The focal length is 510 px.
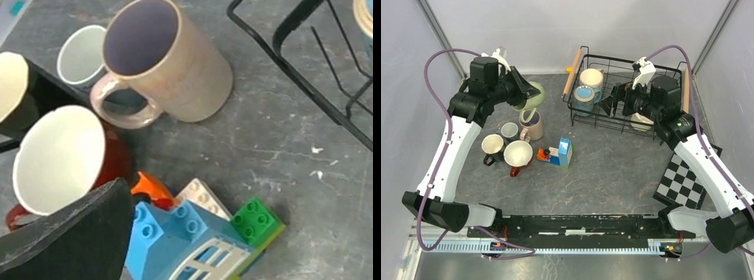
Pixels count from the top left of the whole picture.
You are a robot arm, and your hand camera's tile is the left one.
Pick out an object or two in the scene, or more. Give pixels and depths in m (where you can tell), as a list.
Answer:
- pink-beige mug [160,62]
- dark red mug [66,162]: 0.576 m

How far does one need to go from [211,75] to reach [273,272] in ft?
0.651

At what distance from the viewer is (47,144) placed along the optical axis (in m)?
0.566

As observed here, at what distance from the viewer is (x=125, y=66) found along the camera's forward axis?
497mm

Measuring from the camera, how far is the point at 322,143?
0.474m

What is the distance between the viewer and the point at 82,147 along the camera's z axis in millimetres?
565

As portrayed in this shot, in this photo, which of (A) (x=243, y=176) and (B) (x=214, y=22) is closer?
(A) (x=243, y=176)

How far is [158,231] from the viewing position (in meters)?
0.351

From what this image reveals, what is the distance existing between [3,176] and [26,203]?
166 millimetres

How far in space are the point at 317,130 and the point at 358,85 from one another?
0.198ft

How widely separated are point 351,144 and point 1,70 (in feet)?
1.199

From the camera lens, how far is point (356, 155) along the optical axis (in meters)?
0.453

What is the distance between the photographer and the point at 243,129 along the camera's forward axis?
52.3 centimetres

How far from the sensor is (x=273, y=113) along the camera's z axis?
512mm

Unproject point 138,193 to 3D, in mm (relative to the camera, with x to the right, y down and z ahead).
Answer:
(-40, 47, 462)

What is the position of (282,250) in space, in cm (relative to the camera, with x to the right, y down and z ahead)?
(8.9, 10.1, 45.9)

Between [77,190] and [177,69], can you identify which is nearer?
[177,69]

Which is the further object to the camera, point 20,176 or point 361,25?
point 20,176
